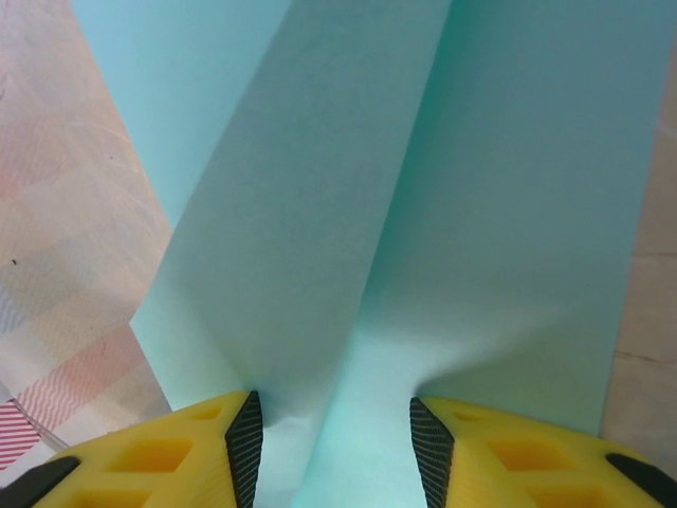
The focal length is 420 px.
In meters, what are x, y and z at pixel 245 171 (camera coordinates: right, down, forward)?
(-0.016, -0.015, 0.076)

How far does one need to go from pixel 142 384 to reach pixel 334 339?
0.152 metres

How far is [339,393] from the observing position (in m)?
0.104

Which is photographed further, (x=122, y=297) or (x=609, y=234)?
(x=122, y=297)

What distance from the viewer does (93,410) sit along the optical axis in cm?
29.9

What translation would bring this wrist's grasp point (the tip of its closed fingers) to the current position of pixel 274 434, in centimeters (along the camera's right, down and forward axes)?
(-1.7, 1.1, 1.5)

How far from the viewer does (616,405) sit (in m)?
0.064

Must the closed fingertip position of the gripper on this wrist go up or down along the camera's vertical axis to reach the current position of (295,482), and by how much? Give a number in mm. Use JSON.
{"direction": "down", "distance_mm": 35}

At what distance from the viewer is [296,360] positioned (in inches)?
3.63

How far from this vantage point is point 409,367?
8.6 centimetres

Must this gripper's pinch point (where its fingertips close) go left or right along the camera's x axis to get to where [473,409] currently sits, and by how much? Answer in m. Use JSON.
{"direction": "right", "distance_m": 0.025}

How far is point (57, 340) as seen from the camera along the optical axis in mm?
250

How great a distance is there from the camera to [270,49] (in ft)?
0.207

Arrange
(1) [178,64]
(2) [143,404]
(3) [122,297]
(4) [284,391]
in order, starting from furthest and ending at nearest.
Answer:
(2) [143,404] → (3) [122,297] → (4) [284,391] → (1) [178,64]

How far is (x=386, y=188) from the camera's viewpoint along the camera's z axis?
0.213 ft

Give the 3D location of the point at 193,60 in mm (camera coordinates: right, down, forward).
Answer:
(-25, -35, 73)

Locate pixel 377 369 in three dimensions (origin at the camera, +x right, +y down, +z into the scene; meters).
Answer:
(0.010, 0.025, 0.092)

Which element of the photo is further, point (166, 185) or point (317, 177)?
point (166, 185)

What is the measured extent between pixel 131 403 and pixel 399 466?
0.178 metres

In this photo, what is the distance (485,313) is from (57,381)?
0.358 m

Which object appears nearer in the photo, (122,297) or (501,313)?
(501,313)

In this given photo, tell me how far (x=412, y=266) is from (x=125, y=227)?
93 millimetres

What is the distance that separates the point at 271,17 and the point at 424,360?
0.066m

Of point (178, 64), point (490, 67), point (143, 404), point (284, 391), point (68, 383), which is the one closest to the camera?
point (490, 67)

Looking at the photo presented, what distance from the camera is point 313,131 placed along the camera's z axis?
0.214 ft

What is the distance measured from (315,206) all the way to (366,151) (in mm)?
14

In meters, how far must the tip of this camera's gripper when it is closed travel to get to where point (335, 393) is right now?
0.012
